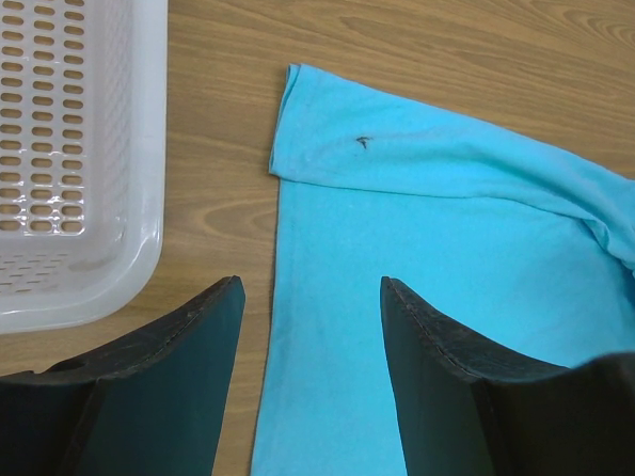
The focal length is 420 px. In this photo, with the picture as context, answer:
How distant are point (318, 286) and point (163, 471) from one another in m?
0.231

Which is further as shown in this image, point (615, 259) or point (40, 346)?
point (615, 259)

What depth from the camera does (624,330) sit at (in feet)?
1.367

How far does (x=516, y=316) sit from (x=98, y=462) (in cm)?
37.5

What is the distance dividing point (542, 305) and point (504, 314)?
0.047m

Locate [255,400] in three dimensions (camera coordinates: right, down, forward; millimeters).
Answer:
(-43, 113, 290)

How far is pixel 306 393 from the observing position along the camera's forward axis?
0.989 feet

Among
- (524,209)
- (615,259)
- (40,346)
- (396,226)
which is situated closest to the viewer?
(40,346)

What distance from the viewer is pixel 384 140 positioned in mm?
330

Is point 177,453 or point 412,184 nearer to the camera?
point 177,453

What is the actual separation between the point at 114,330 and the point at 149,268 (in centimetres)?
10.7

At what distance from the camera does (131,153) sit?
0.598ft

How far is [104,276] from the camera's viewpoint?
0.587ft

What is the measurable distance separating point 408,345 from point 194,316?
5.3 centimetres

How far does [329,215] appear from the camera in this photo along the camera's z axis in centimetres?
31.8

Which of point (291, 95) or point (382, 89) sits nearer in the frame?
point (291, 95)

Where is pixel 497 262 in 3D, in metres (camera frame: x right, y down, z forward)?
(0.161, 0.022, 0.368)

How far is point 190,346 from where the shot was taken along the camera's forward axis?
96 millimetres

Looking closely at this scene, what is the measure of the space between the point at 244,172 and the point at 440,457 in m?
0.253

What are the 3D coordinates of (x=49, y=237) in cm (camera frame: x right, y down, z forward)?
(-16.0, 0.0, 25.1)

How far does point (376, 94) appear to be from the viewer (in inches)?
13.18

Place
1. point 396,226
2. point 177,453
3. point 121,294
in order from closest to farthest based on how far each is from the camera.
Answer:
point 177,453 → point 121,294 → point 396,226

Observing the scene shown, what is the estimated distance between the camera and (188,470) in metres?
0.094
